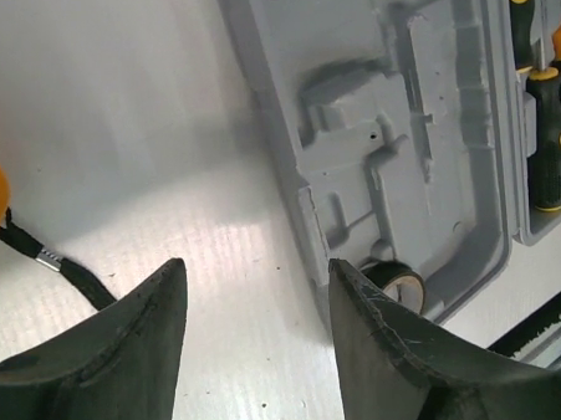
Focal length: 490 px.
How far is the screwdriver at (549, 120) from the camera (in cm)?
28.9
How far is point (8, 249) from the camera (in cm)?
15.2
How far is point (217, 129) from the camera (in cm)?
18.0
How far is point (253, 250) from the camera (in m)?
0.204
